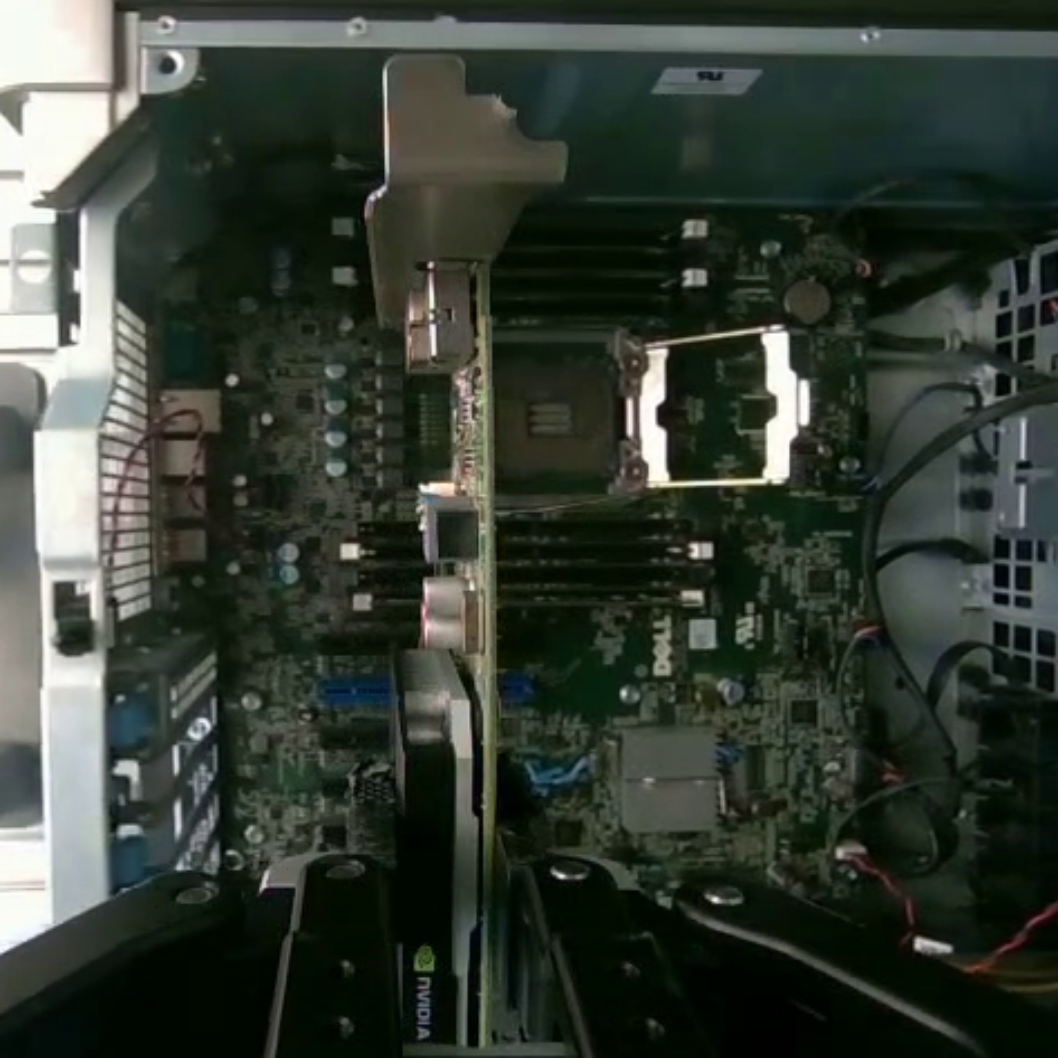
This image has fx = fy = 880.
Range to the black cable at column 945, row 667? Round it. 37 centimeters
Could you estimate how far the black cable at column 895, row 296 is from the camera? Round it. 40 centimeters
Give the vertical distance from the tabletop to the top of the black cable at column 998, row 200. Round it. 5 centimeters
